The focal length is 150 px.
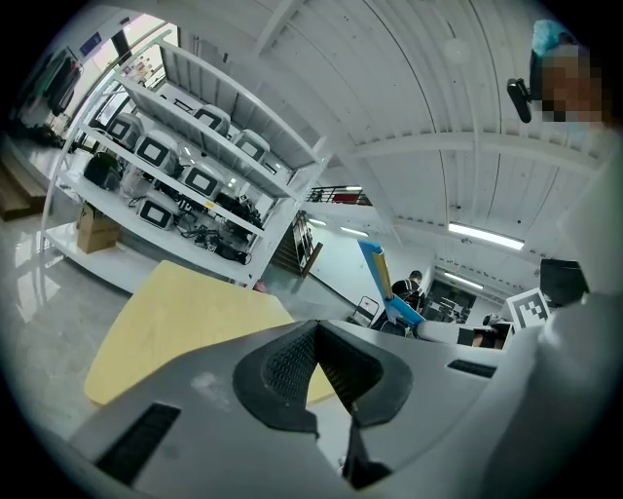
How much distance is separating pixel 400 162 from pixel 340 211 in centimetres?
311.7

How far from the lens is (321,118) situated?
1.606 metres

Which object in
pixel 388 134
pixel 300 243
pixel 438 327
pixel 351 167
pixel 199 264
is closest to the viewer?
pixel 438 327

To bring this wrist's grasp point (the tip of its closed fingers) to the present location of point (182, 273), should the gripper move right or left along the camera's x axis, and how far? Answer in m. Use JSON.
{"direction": "left", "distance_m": 0.544}

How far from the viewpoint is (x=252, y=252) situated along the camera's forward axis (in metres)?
1.594

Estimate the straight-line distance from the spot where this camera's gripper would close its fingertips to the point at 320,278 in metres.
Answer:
5.619

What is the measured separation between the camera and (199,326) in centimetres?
31.4

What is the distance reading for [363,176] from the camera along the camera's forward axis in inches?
93.79

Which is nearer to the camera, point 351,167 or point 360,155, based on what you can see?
point 360,155

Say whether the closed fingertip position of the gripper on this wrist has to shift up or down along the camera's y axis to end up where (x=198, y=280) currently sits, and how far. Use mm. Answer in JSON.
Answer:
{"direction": "down", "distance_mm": 72}

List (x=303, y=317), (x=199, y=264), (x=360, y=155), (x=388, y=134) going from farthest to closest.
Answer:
(x=303, y=317)
(x=360, y=155)
(x=388, y=134)
(x=199, y=264)

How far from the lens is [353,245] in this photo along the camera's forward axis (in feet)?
17.426

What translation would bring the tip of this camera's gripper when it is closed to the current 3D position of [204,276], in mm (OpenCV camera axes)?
(-506, 66, 472)

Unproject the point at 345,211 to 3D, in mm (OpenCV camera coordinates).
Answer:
(1056, -1321, 4796)

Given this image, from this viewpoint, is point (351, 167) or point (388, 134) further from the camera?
point (351, 167)

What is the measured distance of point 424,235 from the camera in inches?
127.55

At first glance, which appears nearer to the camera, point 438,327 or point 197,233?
point 438,327

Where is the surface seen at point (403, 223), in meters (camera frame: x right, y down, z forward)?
(2.142, -0.636, 3.174)

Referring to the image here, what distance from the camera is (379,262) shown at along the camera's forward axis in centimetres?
12.7

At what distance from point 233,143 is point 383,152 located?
1802 mm

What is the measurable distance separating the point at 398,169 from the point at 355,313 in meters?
3.332

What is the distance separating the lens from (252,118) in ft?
3.363

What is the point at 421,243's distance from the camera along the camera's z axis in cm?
369.5

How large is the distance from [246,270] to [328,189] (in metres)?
5.923

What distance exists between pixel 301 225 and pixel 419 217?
418.8 centimetres

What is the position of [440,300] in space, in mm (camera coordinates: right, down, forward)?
(4427, 1761, 4062)

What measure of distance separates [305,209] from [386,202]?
13.791 ft
